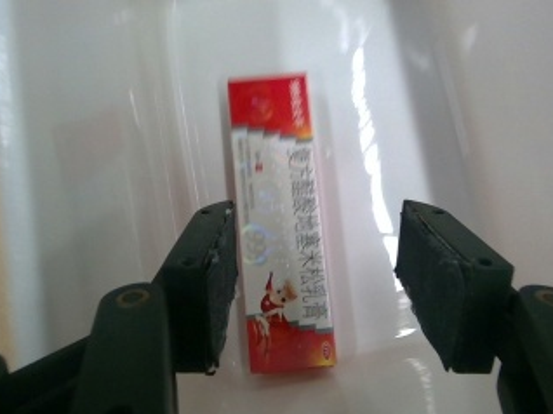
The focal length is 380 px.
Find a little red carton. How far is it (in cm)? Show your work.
Position in the image: (282, 223)
Endpoints: (266, 77), (293, 370)
Apparent span = sqrt((293 - 266)^2 + (370 - 77)^2) = 294 px
Actual span ≈ 14.3 cm
Distance from the camera = focal length * actual span / apparent span = 380 * 14.3 / 294 = 18.5 cm
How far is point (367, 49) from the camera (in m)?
0.22
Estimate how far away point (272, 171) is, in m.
0.18
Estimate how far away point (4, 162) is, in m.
0.21
